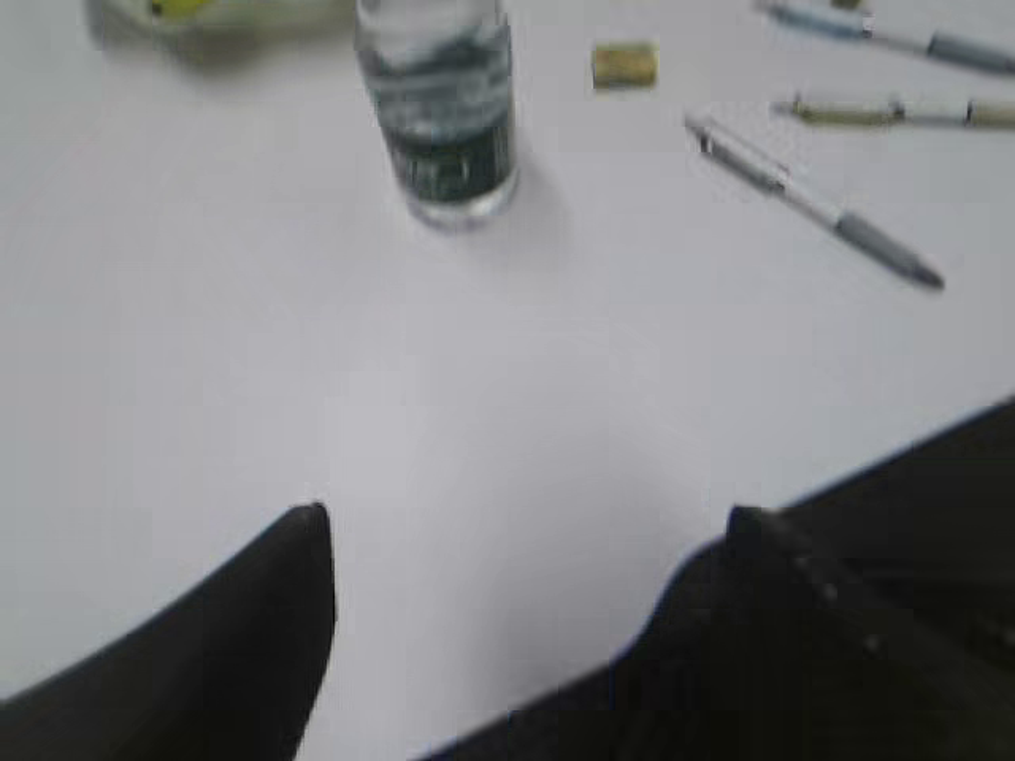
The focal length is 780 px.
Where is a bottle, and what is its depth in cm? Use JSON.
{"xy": [435, 56], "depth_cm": 26.6}
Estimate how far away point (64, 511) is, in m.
0.34
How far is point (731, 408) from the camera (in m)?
0.35
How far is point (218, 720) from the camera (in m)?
0.08
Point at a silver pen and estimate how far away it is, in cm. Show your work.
Pixel: (717, 141)
Endpoints: (686, 121), (941, 287)
Span in pixels = sqrt((941 - 686)^2 + (287 - 121)^2) = 304 px
Physical span ≈ 14.7 cm
Distance from the camera = focal length * physical span / span in pixels = 780 * 14.7 / 304 = 37.7 cm
